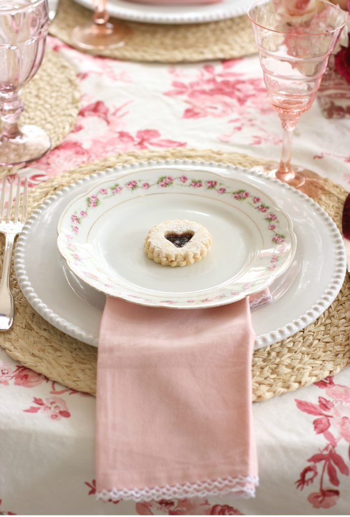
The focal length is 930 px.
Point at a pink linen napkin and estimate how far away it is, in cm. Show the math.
Location: (175, 401)
Endpoints: (169, 497), (181, 311)
Size in pixels = sqrt((181 - 169)^2 + (497 - 311)^2) = 186 px
Actual size ≈ 14.2 cm
Depth = focal length * actual size / size in pixels = 930 * 14.2 / 186 = 71.0 cm
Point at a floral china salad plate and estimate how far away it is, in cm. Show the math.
Location: (156, 201)
Endpoints: (59, 235), (295, 241)
Size in pixels = sqrt((295 - 59)^2 + (241 - 235)^2) = 236 px
Actual size ≈ 21.3 cm
Depth = focal length * actual size / size in pixels = 930 * 21.3 / 236 = 83.9 cm
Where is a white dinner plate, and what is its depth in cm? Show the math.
Location: (268, 320)
Endpoints: (15, 261), (343, 258)
Size in pixels = sqrt((343 - 15)^2 + (261 - 258)^2) = 328 px
Actual size ≈ 28.8 cm
Depth = focal length * actual size / size in pixels = 930 * 28.8 / 328 = 81.7 cm
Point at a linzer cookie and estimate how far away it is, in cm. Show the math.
Location: (177, 243)
Endpoints: (144, 246), (211, 240)
Size in pixels = sqrt((211 - 144)^2 + (246 - 240)^2) = 67 px
Actual size ≈ 6.0 cm
Depth = focal length * actual size / size in pixels = 930 * 6.0 / 67 = 83.3 cm
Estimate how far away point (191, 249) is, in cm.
80.9
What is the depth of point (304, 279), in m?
0.81
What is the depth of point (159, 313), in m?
0.76
